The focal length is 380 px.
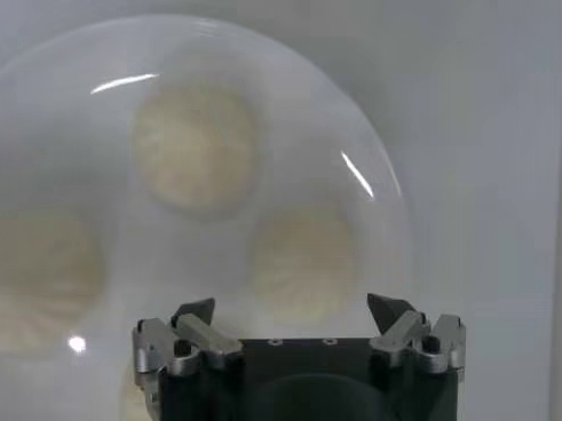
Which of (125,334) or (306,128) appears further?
(306,128)

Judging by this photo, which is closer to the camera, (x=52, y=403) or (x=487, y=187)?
(x=52, y=403)

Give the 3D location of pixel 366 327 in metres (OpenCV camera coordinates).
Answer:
(0.067, 0.091, 0.292)

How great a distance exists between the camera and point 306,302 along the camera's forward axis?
28.1cm

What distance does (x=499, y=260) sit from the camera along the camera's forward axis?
1.153ft

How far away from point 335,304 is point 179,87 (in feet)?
0.629

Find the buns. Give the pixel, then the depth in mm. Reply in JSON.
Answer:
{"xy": [302, 262], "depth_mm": 282}

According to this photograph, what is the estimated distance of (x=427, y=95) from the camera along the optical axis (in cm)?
33.0

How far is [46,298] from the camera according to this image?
0.742ft

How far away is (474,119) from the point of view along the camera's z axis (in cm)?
34.5

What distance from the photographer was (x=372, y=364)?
150mm

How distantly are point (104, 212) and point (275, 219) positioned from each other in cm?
11.5

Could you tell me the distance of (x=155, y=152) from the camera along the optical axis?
25.0 centimetres

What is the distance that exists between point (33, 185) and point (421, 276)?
295mm

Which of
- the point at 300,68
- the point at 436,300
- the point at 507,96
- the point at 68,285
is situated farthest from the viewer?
the point at 507,96

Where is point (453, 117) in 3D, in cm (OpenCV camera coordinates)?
(15.4, -8.3, 33.8)

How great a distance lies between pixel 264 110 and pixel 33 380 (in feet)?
0.743

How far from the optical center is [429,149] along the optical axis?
32.9cm
